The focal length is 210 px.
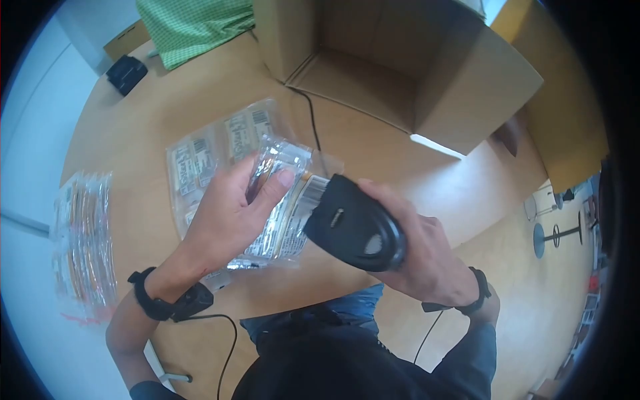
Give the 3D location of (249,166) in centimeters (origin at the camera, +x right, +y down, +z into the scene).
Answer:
(-4.7, -3.7, 18.0)

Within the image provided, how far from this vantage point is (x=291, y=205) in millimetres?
223

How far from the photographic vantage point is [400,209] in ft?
0.482

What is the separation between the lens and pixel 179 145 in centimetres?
34.1

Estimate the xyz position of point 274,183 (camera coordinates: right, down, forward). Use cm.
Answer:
(-2.5, -2.1, 18.8)

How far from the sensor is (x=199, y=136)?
34.5 cm

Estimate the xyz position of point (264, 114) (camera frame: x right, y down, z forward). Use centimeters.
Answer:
(-6.9, -17.3, 35.1)

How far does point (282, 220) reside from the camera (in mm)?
225

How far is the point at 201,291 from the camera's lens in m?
0.215

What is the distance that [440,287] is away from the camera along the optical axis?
155 millimetres

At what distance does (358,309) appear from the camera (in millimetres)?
471

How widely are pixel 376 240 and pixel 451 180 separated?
305 millimetres

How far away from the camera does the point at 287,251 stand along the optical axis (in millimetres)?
238
